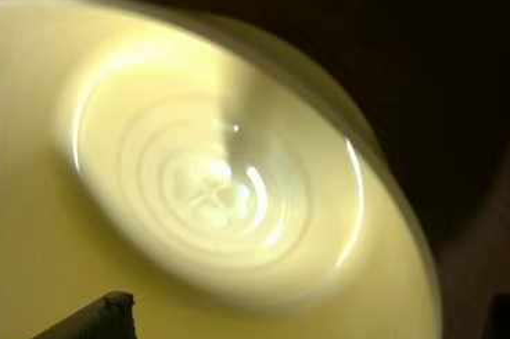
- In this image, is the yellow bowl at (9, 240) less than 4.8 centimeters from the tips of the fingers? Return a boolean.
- false
